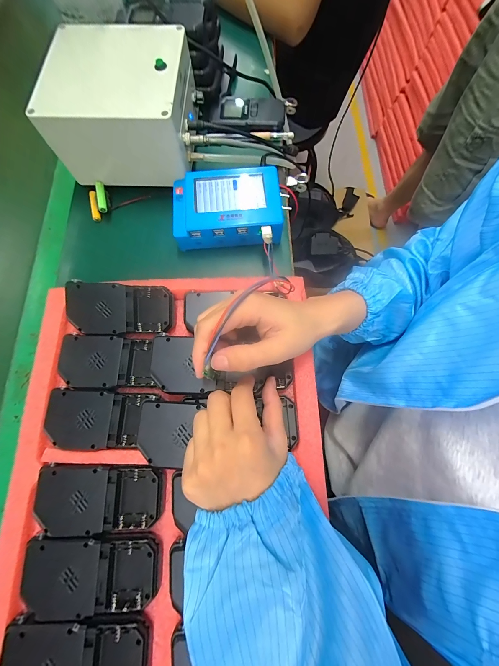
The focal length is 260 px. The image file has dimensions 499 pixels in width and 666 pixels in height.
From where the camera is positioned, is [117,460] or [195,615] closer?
[195,615]

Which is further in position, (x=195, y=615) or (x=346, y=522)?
(x=346, y=522)

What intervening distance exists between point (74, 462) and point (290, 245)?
1.161ft

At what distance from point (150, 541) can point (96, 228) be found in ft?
1.239

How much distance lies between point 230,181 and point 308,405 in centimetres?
29.3

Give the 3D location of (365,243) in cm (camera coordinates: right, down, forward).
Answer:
(36.3, -27.9, 80.9)

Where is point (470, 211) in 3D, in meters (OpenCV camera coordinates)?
(0.212, -0.117, 0.249)

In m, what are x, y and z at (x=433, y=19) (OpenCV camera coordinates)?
(0.683, -1.168, 0.964)

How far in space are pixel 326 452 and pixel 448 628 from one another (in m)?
0.226

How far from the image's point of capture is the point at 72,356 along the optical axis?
282 mm

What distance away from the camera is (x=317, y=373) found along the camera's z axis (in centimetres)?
49.2

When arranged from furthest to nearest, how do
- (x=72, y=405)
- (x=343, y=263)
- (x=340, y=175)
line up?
(x=340, y=175) → (x=343, y=263) → (x=72, y=405)

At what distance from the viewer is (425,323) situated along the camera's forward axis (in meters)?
0.244

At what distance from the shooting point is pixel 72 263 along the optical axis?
340 mm

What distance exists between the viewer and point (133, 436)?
0.889ft

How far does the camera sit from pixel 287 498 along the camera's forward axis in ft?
0.635

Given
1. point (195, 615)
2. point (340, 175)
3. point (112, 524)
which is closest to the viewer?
point (195, 615)

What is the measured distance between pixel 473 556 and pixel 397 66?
5.616ft

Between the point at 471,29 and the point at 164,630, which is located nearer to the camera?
the point at 164,630

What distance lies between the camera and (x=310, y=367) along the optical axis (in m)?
0.280

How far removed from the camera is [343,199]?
2.779 ft

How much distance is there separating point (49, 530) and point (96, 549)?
0.162 feet

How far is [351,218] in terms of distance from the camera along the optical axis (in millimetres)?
830
